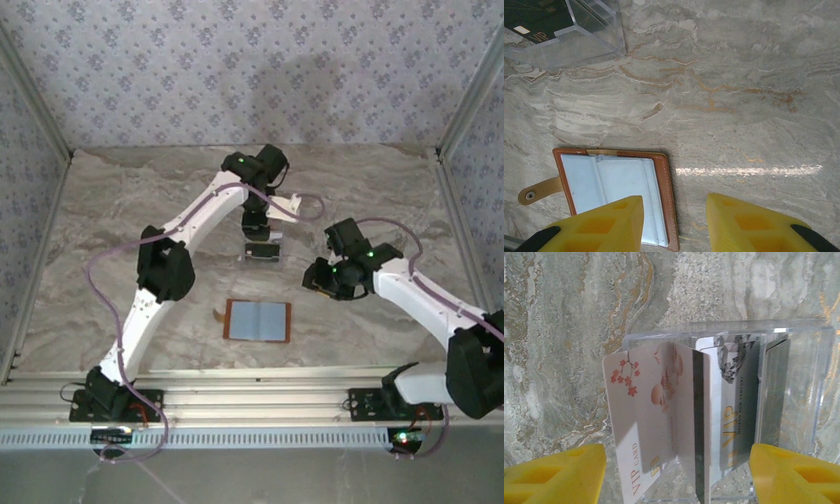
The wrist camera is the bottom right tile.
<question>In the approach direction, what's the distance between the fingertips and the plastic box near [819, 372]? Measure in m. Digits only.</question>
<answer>0.065</answer>
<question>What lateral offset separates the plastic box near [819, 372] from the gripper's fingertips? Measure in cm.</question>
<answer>right 10.1</answer>
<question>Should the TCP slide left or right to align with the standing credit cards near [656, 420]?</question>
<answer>left</answer>
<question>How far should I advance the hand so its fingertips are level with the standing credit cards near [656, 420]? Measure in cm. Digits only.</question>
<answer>2.6</answer>
